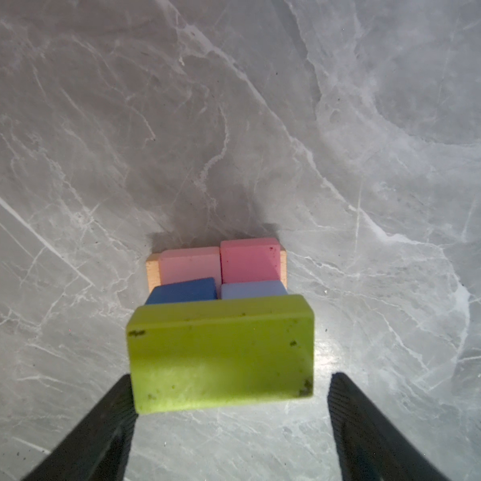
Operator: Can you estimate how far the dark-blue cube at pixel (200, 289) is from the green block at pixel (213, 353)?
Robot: Approximately 3.5 cm.
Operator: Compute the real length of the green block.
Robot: Approximately 5.9 cm.
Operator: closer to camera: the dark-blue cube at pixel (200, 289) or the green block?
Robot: The green block.
